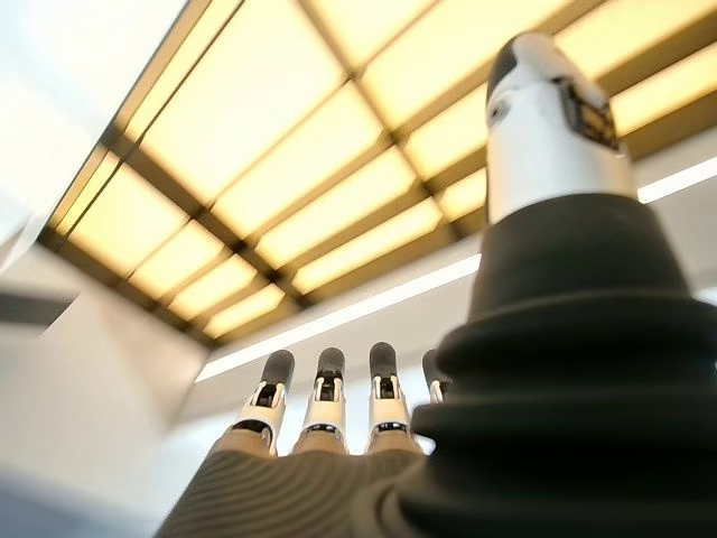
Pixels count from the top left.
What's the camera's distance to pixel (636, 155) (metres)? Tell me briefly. Around 0.691 m.
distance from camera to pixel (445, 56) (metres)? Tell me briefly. That's 0.633 m.
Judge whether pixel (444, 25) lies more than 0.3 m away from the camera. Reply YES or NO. YES
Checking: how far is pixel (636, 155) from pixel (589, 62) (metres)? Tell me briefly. Approximately 0.212 m.
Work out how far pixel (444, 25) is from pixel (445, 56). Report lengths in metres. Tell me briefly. Approximately 0.049 m.
